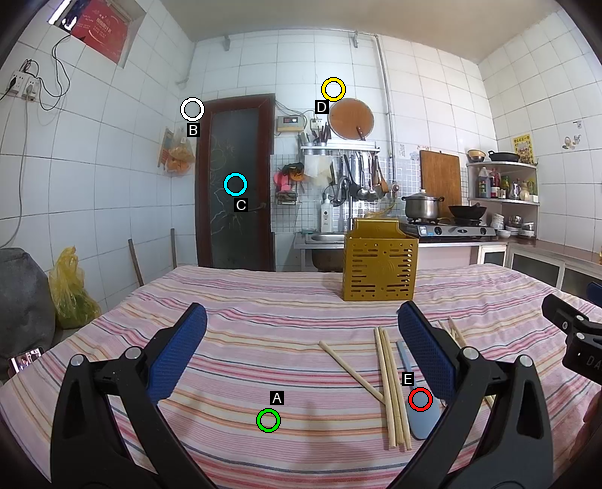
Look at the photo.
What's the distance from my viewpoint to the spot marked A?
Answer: 0.16 m
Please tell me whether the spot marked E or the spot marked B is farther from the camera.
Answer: the spot marked B
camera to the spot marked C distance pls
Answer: 1.74 m
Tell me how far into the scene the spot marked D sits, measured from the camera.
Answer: 1.61 m
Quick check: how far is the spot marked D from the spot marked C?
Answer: 1.12 m
